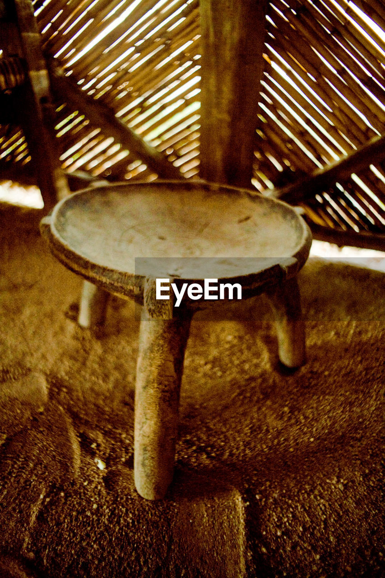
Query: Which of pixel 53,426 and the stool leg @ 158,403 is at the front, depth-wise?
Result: the stool leg @ 158,403
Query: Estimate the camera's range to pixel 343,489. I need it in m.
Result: 0.614 meters
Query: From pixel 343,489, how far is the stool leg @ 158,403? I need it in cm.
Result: 25.5 centimeters
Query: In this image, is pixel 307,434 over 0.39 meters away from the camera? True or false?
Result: true
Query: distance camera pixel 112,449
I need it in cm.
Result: 67.4 centimeters
